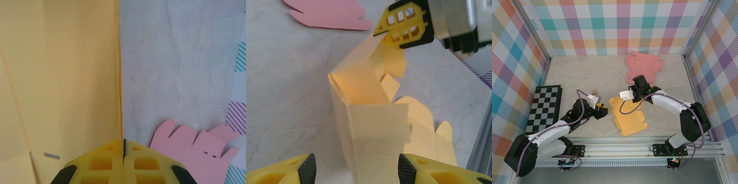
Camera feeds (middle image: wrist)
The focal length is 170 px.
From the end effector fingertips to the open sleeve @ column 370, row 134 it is 2.9 centimeters.
